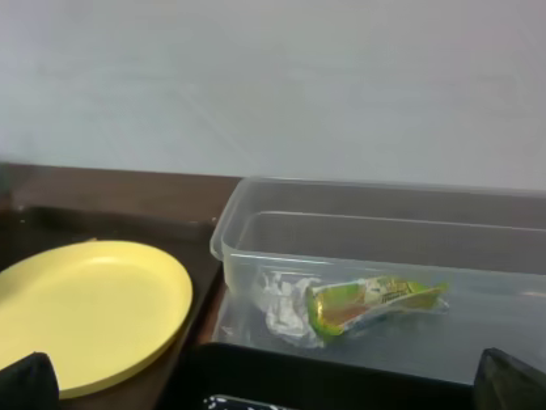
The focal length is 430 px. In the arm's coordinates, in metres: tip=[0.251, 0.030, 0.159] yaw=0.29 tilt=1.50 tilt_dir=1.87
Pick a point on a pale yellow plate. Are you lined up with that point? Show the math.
Pale yellow plate: at (87, 305)
Where the gripper would land if it went straight down: below the picture
Gap right in the picture ≈ -0.152 m
Gap up in the picture ≈ 0.224 m
Picture right, in the arm's axes = (cos(yaw), sin(yaw)) = (cos(0.29), sin(0.29)) = (0.958, 0.286)
Picture up, in the arm's axes = (-sin(yaw), cos(yaw)) = (-0.286, 0.958)
Move = gap right * picture right + gap up * picture up = -0.152 * (0.958, 0.286) + 0.224 * (-0.286, 0.958) = (-0.210, 0.171) m
Goal = tip + move = (0.251, 0.030) + (-0.210, 0.171) = (0.041, 0.201) m
Length of the move = sqrt((-0.210)^2 + 0.171^2) = 0.271 m
Lined up (within 0.02 m)? 0.271 >= 0.02, so no
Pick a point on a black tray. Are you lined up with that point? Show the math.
Black tray: at (255, 379)
Where the gripper would land if it went straight down: below the picture
Gap right in the picture ≈ -0.005 m
Gap up in the picture ≈ 0.132 m
Picture right, in the arm's axes = (cos(yaw), sin(yaw)) = (cos(0.29), sin(0.29)) = (0.958, 0.286)
Picture up, in the arm's axes = (-sin(yaw), cos(yaw)) = (-0.286, 0.958)
Move = gap right * picture right + gap up * picture up = -0.005 * (0.958, 0.286) + 0.132 * (-0.286, 0.958) = (-0.043, 0.125) m
Goal = tip + move = (0.251, 0.030) + (-0.043, 0.125) = (0.208, 0.155) m
Length of the move = sqrt((-0.043)^2 + 0.125^2) = 0.132 m
Lined up (within 0.02 m)? 0.132 >= 0.02, so no
